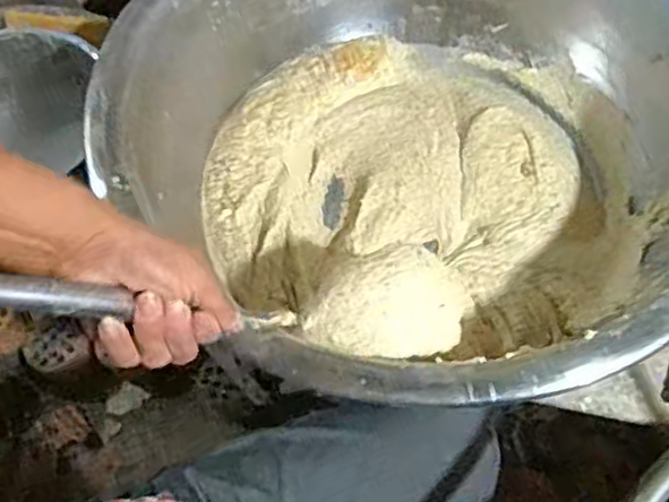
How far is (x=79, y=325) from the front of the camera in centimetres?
134.8

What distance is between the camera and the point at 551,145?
2.549 feet

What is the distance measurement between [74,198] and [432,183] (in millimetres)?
444

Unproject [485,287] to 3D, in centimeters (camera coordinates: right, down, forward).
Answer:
(14.8, 3.6, 69.1)

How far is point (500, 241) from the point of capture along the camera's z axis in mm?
732

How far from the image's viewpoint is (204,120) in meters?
0.79

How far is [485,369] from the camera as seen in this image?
19.88 inches

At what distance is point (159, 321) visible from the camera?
424mm

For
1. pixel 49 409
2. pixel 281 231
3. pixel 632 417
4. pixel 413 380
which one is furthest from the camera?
pixel 49 409

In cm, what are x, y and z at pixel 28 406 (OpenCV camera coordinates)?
(-53.7, 27.4, 133.1)

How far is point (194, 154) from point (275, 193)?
0.327 ft

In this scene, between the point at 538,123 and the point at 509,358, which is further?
the point at 538,123

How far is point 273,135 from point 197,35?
13.2 cm

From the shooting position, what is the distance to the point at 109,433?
52.75 inches

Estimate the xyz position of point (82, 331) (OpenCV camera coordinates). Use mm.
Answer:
(-453, 145, 1350)

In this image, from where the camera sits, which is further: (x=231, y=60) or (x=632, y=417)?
(x=231, y=60)

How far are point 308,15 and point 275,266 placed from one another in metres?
0.34

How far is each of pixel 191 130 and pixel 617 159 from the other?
47.1 centimetres

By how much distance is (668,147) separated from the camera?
0.71 metres

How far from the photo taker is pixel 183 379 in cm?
135.2

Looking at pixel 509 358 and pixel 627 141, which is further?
pixel 627 141

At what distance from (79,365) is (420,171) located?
0.84 meters

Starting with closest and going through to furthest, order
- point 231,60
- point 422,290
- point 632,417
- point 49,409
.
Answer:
point 422,290 < point 632,417 < point 231,60 < point 49,409
